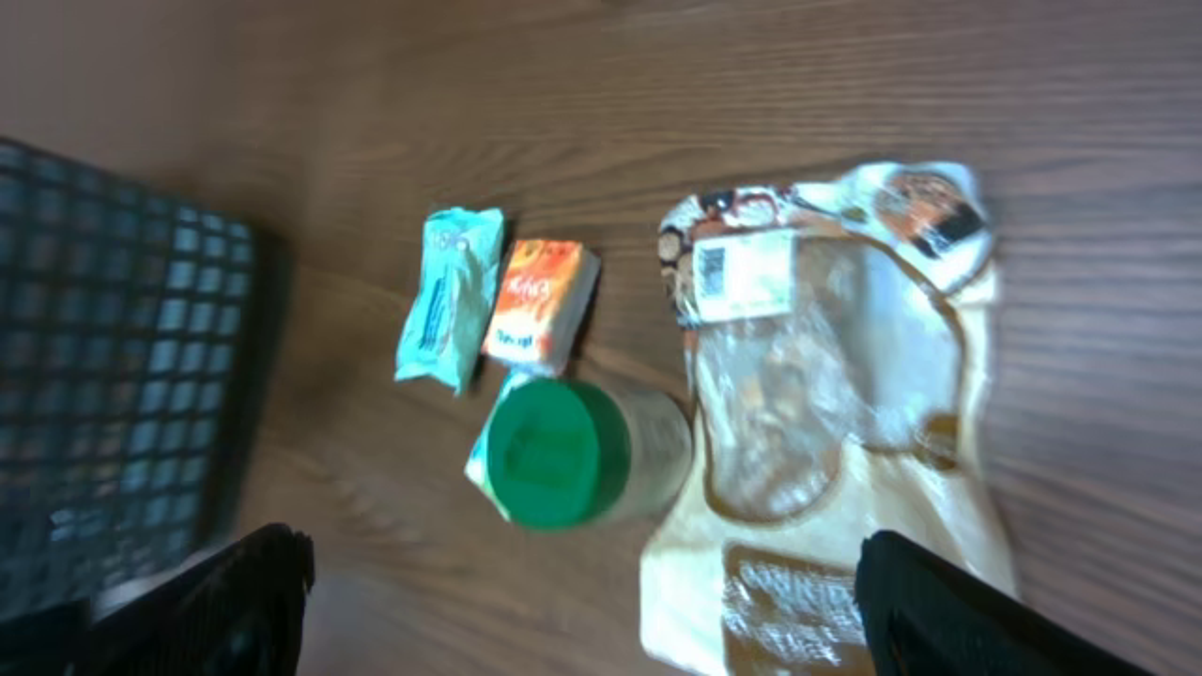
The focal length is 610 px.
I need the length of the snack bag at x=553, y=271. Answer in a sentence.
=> End to end, the snack bag at x=553, y=271 spans about 7.6 cm.
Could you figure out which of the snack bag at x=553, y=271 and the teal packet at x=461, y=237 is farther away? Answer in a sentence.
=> Comparing the teal packet at x=461, y=237 and the snack bag at x=553, y=271, the more distant object is the teal packet.
